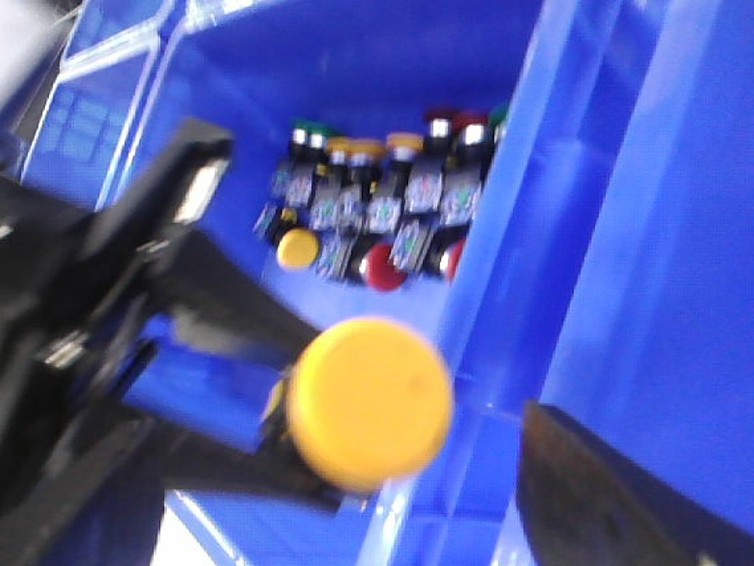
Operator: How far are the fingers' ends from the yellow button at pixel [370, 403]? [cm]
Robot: 2 cm.
